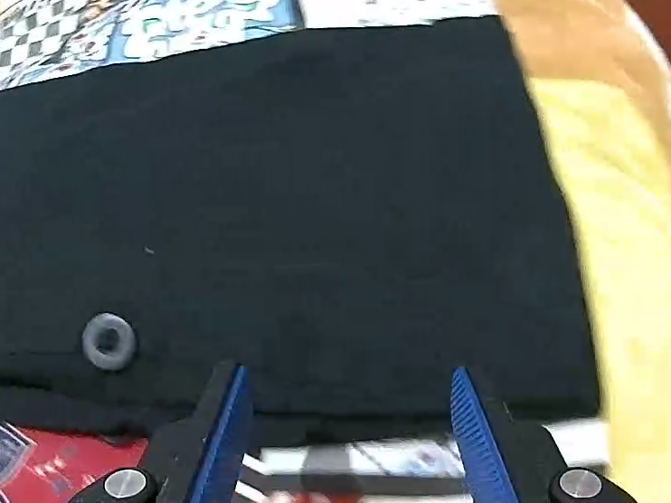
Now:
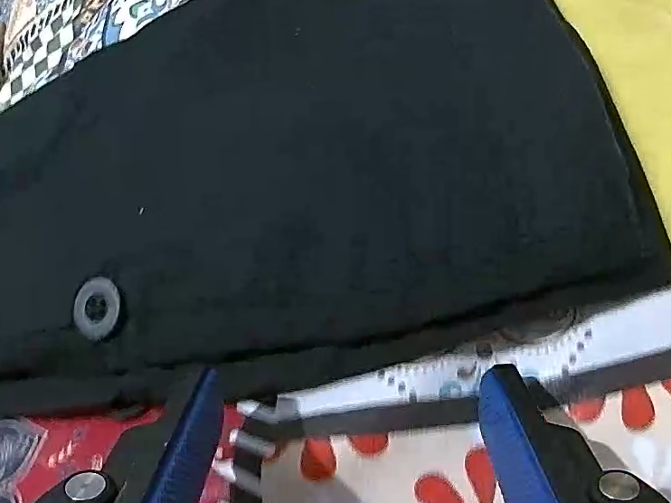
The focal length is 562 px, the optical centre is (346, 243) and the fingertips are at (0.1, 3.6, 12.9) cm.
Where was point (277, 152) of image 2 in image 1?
[293, 233]
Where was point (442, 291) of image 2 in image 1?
[418, 389]
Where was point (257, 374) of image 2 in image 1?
[253, 430]
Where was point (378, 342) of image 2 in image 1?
[358, 421]
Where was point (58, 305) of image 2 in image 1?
[63, 327]
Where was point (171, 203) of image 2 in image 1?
[186, 251]
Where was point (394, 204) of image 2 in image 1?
[390, 307]
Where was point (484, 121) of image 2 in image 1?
[473, 249]
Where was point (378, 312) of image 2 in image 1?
[362, 396]
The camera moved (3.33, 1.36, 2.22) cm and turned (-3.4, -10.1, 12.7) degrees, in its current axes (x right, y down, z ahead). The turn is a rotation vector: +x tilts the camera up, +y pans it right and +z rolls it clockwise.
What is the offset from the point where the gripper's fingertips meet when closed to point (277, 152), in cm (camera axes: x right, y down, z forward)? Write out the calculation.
Match in image 1: (293, 233)
Lens distortion: small
With the camera's turn undone = (293, 233) rotated by (3.4, 10.1, -12.7) degrees = (387, 201)
Shift in x = 387 - 277 = 110 px
Pixels from centre = 387 - 346 = 41 px
Depth = (focal length · move right - pixels from centre · move ahead) / shift = (562 · 3.33 - 41 · 2.22) / 110 = (1871.46 - 91.02) / 110 = 1780.44 / 110 = 16.2 cm
Right of the camera = (x - centre x) · depth / focal length = (277 - 346) · 16.2 / 562 = -2.0 cm
Down from the camera = (y - centre y) · depth / focal length = (152 - 243) · 16.2 / 562 = -2.6 cm
Offset = (right, down, depth) - fingertips = (-2.0, -2.6, 16.2) - (0.1, 3.6, 12.9) = (-2.1, -6.2, 3.3) cm
Between the fingers? no
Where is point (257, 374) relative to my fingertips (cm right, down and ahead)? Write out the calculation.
Match in image 1: (253, 430)
Lens distortion: small
With the camera's turn undone = (253, 430) rotated by (3.4, 10.1, -12.7) degrees = (391, 397)
Shift in x = 391 - 257 = 134 px
Pixels from centre = 391 - 346 = 45 px
Depth = (focal length · move right - pixels from centre · move ahead) / shift = (562 · 3.33 - 45 · 2.22) / 134 = (1871.46 - 99.9) / 134 = 1771.56 / 134 = 13.2 cm
Right of the camera = (x - centre x) · depth / focal length = (257 - 346) · 13.2 / 562 = -2.1 cm
Down from the camera = (y - centre y) · depth / focal length = (374 - 243) · 13.2 / 562 = 3.1 cm
Offset = (right, down, depth) - fingertips = (-2.1, 3.1, 13.2) - (0.1, 3.6, 12.9) = (-2.2, -0.5, 0.3) cm
Between the fingers? maybe
